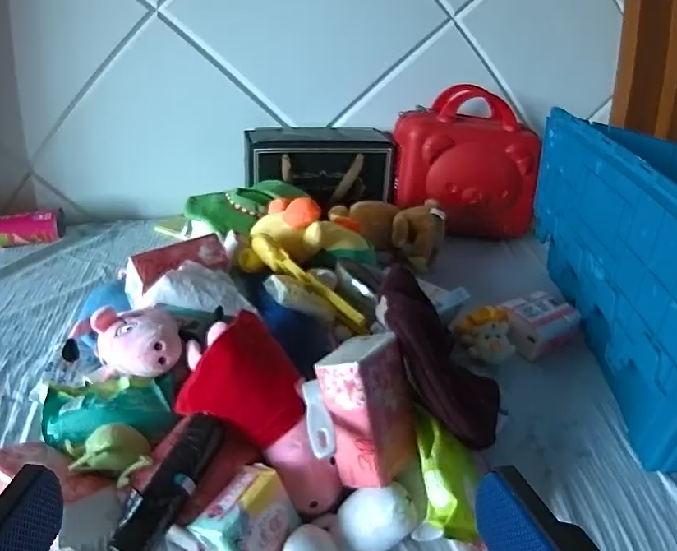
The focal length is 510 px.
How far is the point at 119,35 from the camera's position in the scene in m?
0.818

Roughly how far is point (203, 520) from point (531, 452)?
1.210 feet

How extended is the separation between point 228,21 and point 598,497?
949 millimetres

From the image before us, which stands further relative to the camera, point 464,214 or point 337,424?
point 464,214

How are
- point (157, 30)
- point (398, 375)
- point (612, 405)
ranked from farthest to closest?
point (157, 30) → point (612, 405) → point (398, 375)

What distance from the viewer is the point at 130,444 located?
405 mm

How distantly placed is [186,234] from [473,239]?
55.1 cm

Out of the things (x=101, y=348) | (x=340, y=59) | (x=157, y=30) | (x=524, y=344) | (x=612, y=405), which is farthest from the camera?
(x=340, y=59)

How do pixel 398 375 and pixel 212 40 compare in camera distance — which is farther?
pixel 212 40

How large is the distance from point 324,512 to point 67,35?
0.916m

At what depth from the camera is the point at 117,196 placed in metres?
0.971

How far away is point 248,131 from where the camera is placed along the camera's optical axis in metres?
0.936

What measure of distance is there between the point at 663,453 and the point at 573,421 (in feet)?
0.419

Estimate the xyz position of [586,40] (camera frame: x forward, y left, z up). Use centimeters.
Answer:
(101.3, -60.2, 56.2)

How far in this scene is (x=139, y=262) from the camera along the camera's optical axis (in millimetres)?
530

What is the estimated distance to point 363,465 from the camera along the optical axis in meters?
0.392

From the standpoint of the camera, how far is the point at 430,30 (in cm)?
94.9

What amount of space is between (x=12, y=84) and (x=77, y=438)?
0.761m

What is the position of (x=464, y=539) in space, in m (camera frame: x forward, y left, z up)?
(0.364, -0.109, -0.210)

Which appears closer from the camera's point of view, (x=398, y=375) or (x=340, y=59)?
(x=398, y=375)

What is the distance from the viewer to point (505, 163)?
900mm

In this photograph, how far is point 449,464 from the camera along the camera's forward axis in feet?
1.293

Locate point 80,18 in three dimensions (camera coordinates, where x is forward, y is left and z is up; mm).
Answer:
(780, 463, 501)
